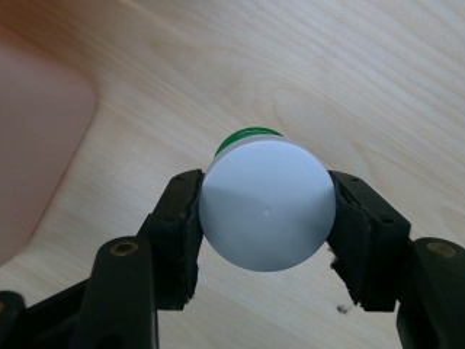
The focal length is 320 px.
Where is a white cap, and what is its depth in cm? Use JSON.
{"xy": [268, 192], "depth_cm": 8.8}
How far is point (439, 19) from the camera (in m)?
0.211
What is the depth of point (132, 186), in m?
0.227
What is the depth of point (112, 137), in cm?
22.1
